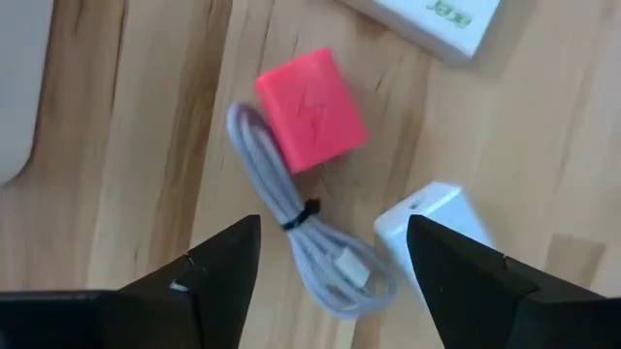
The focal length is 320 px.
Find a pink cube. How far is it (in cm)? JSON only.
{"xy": [310, 111], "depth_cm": 11.6}
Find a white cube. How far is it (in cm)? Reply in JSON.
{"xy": [456, 213], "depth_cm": 13.0}
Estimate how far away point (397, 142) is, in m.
0.156
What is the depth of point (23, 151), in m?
0.136
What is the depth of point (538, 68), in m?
0.158
